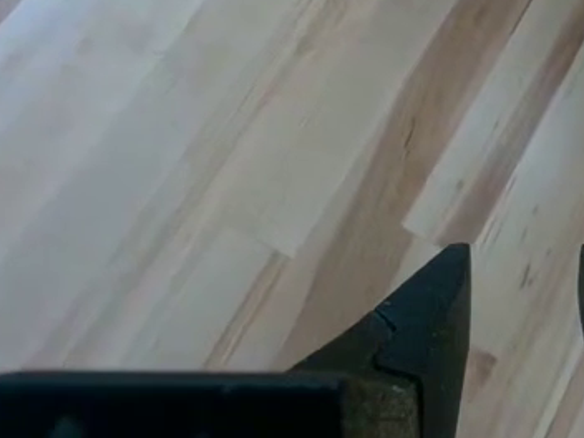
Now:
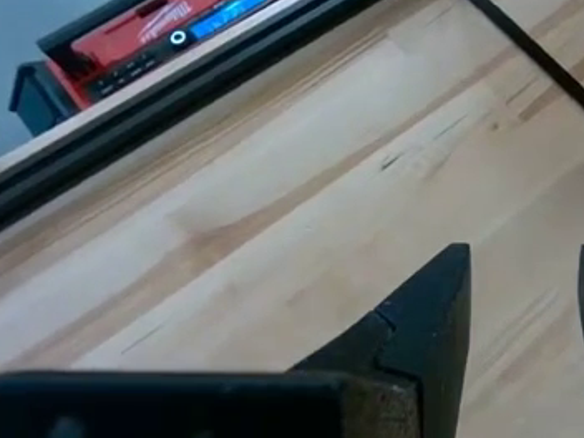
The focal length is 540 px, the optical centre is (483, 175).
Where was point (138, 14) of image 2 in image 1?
out of view
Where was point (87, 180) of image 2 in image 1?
out of view
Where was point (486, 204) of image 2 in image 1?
out of view
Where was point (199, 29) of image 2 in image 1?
out of view
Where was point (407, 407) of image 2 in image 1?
on the gripper
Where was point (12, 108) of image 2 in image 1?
out of view
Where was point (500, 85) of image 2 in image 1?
out of view
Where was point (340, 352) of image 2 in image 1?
on the gripper
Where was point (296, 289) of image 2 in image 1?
[80, 37]
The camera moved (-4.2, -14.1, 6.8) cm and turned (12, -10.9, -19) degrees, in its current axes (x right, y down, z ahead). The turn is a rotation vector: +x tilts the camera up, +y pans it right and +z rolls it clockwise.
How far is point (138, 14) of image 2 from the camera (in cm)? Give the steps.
Same point in image 1: out of view, so can't triangulate
Depth by eye ≈ 89.1 cm
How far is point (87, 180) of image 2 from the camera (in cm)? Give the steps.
Same point in image 1: out of view, so can't triangulate
Depth by eye ≈ 32.6 cm
